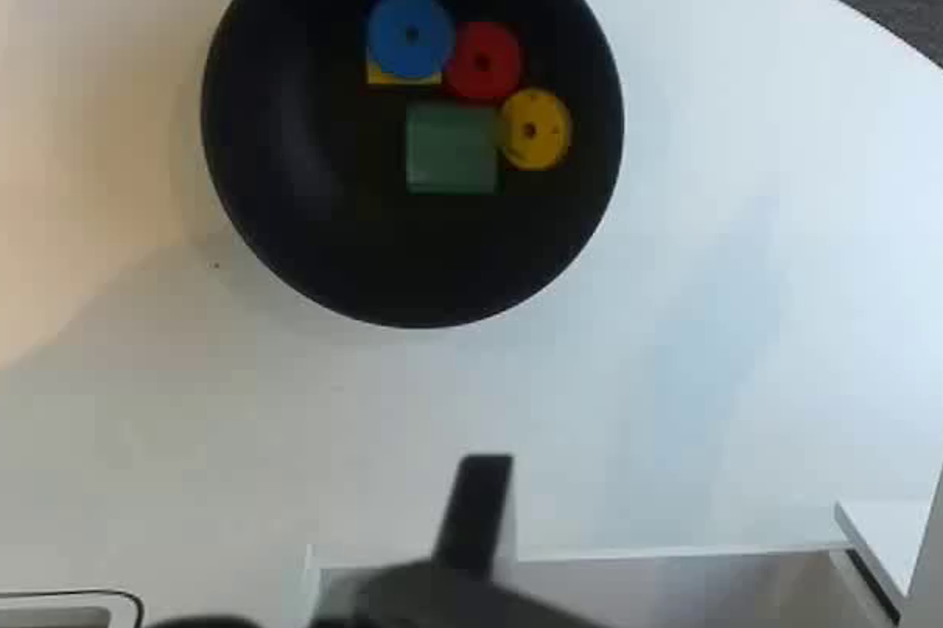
Suppose a gap were cut just big enough for the black bowl at column 414, row 260 to drop through. Could the green block at column 450, row 132 be dropped through it?
a: yes b: no
-> a: yes
If the arm's fingers were set just wide enough for the black bowl at column 414, row 260, would they be too wide for the green block at column 450, row 132?
a: yes b: no
-> a: yes
